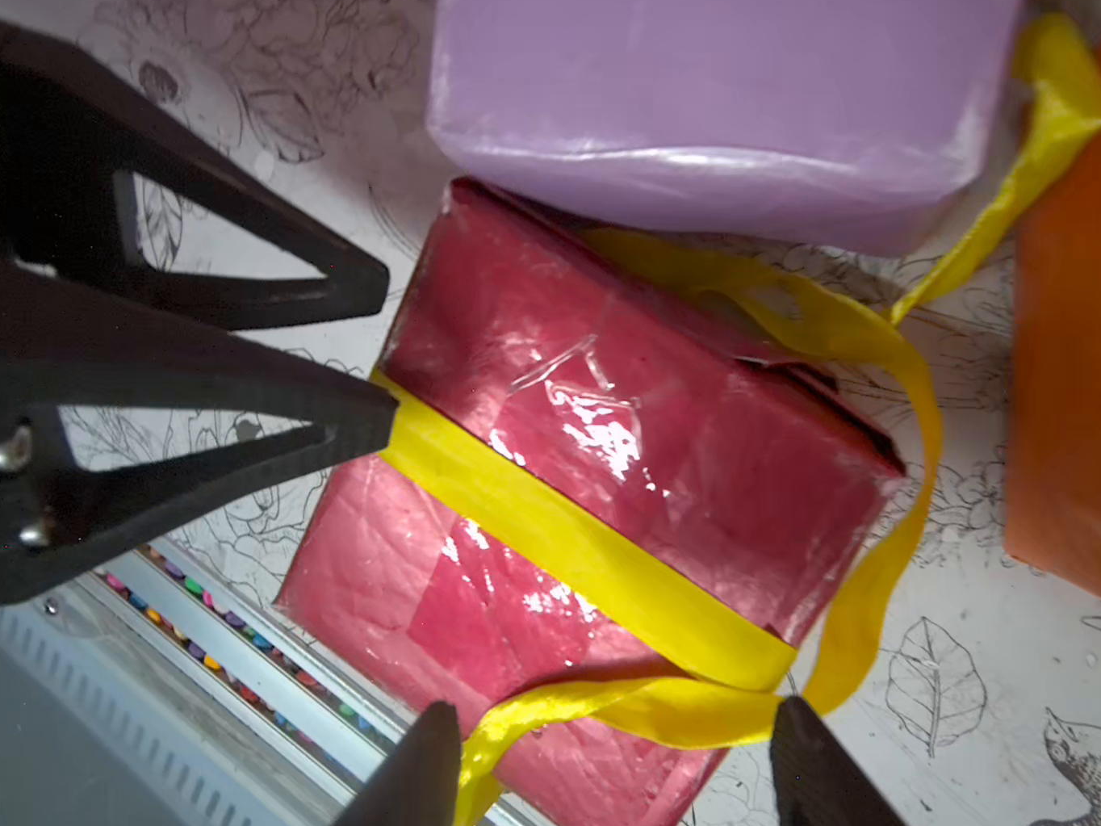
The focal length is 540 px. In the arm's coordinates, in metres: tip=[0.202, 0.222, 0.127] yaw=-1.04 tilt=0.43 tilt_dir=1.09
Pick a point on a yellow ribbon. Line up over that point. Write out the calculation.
Yellow ribbon: pixel (580, 560)
Spot straight below the gripper: (659, 616)
Offset right in the picture ≈ -0.021 m
Offset up in the picture ≈ 0.012 m
Picture right, in the arm's axes = (cos(yaw), sin(yaw)) = (cos(-1.04), sin(-1.04)) = (0.506, -0.862)
Picture up, in the arm's axes = (-sin(yaw), cos(yaw)) = (0.862, 0.506)
Move = offset right × picture right + offset up × picture up = -0.021 × (0.506, -0.862) + 0.012 × (0.862, 0.506) = (0.000, 0.024) m
New position = tip + move = (0.202, 0.222) + (0.000, 0.024) = (0.202, 0.246) m
Length of the move = √(0.000² + 0.024²) = 0.024 m
Lined up before moving (within 0.02 m)? 0.024 ≥ 0.02, so no
